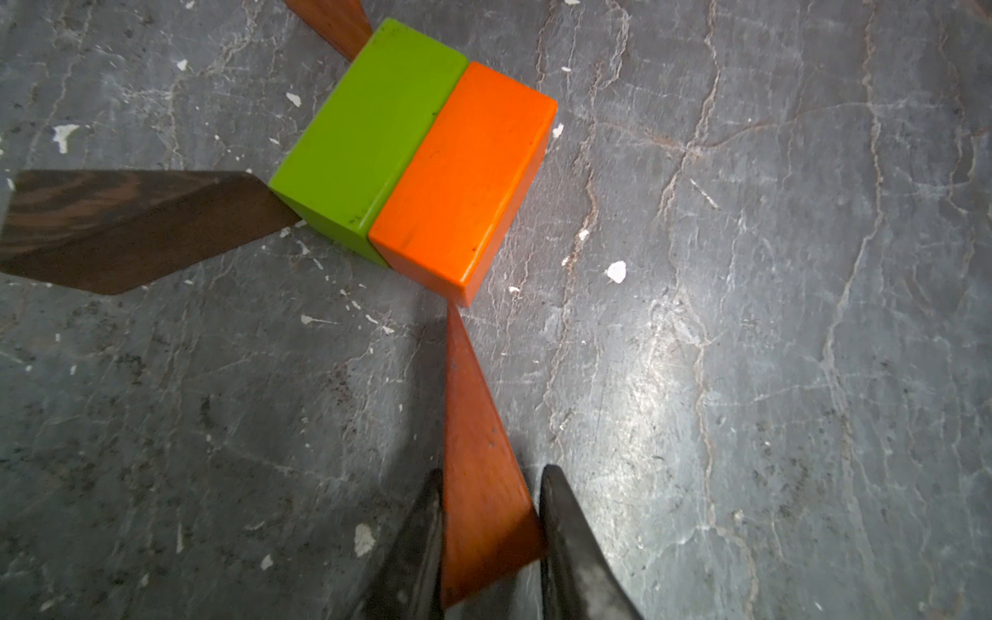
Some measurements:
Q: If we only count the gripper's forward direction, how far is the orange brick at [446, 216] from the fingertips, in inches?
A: 1.1 in
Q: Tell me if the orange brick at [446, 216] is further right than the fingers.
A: nope
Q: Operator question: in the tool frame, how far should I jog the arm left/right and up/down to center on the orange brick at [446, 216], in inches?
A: left by 0.5 in / up by 2.5 in
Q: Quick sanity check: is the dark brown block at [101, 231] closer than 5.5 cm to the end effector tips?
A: nope
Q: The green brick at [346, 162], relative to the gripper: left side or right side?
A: left
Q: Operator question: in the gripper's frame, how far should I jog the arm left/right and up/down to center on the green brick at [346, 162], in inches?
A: left by 1.6 in / up by 3.0 in
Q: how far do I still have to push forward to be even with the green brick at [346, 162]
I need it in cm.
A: 3.7 cm
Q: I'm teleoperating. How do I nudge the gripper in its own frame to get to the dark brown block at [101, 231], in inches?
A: left by 4.0 in / up by 2.4 in / forward by 1.0 in
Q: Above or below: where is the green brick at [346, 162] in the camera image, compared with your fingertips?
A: above
